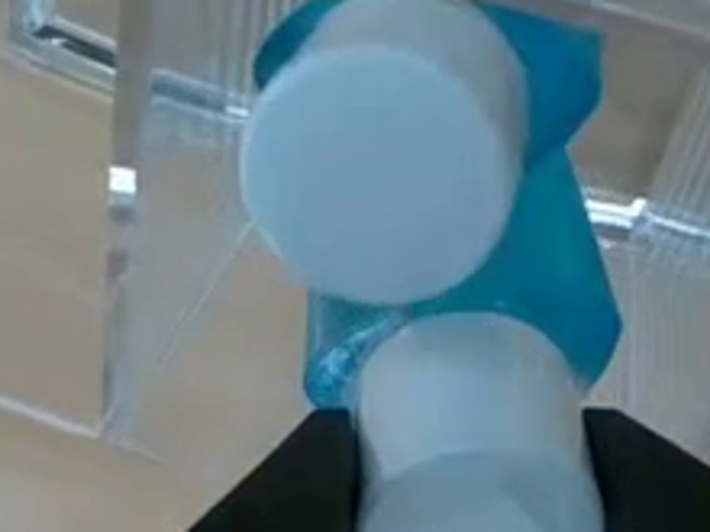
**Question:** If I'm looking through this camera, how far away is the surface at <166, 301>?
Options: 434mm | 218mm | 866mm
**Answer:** 218mm

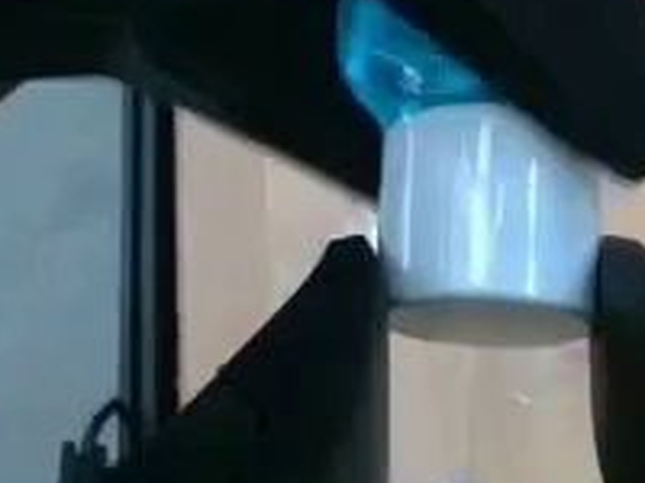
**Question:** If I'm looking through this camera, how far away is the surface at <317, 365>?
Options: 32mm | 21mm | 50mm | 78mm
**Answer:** 78mm

